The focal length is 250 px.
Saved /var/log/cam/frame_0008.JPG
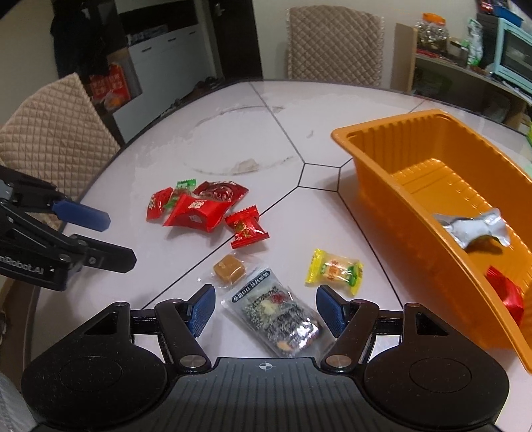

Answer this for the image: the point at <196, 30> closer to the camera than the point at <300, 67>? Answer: no
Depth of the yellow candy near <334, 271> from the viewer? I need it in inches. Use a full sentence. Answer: The z-distance from the camera to the yellow candy near <334, 271> is 7.5 inches.
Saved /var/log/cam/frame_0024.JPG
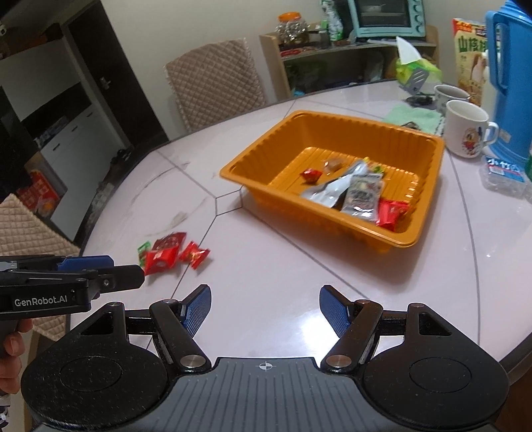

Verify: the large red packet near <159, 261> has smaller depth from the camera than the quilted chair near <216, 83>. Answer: yes
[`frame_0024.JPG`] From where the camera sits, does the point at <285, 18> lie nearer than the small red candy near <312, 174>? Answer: no
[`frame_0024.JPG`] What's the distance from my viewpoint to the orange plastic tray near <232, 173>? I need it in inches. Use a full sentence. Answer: The orange plastic tray near <232, 173> sits 13.8 inches from the camera.
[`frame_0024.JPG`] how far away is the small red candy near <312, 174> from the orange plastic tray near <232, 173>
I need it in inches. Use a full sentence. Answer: The Euclidean distance from the orange plastic tray near <232, 173> to the small red candy near <312, 174> measures 4.6 inches.
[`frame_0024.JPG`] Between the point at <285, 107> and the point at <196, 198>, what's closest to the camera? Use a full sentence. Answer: The point at <285, 107> and the point at <196, 198> differ in depth, and the closer of them is the point at <196, 198>.
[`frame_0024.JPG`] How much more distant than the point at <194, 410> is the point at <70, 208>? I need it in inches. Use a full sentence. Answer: The range offset of the point at <70, 208> beyond the point at <194, 410> is 67.5 inches.
